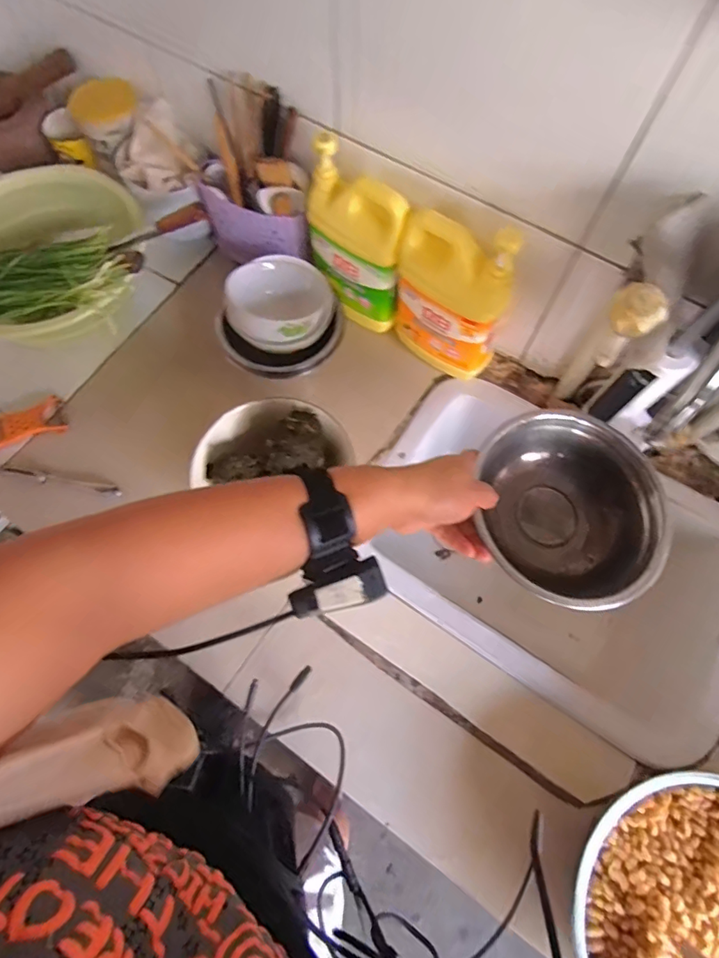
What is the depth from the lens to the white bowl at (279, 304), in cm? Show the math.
Edge pixels: (223, 304), (335, 304)
True size across the view ≈ 15.1 cm
Apparent size = 335 - 223 = 112 px
Focal length ≈ 480 px
Depth = focal length · true size / apparent size = 480 · 15.1 / 112 = 64.7 cm
